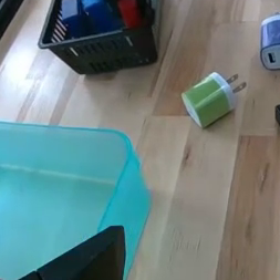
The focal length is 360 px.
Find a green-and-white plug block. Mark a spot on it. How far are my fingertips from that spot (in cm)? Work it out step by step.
Where the fingertips would meet: pixel (221, 250), depth ≈ 11.0 cm
Green-and-white plug block: pixel (209, 99), depth ≈ 28.6 cm
Forward = object depth − fingertip depth = 28.6 − 11.0 = 17.6 cm
Right of the fingertips ≈ 0.7 cm
Down from the fingertips ≈ -9.0 cm
Total distance = √(forward² + right² + down²) = √(17.6² + 0.7² + (-9.0)²) = 19.8 cm
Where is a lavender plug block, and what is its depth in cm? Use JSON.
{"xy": [277, 41], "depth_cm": 29.5}
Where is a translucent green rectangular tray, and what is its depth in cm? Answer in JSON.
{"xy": [108, 162], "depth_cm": 27.9}
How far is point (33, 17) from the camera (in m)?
0.455
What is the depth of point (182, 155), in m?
0.300
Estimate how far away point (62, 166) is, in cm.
31.1
